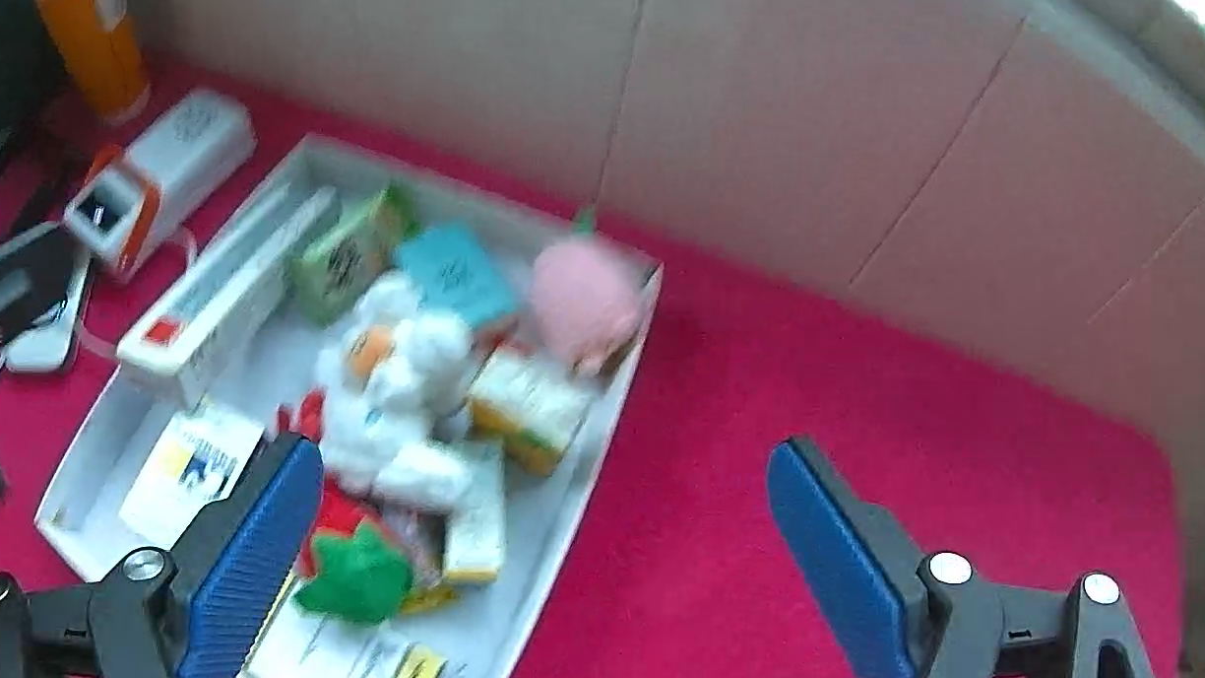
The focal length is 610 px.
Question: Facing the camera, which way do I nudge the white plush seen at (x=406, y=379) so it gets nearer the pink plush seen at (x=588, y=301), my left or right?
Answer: Left.

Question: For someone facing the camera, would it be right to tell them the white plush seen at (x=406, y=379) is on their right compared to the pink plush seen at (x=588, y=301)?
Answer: Yes.

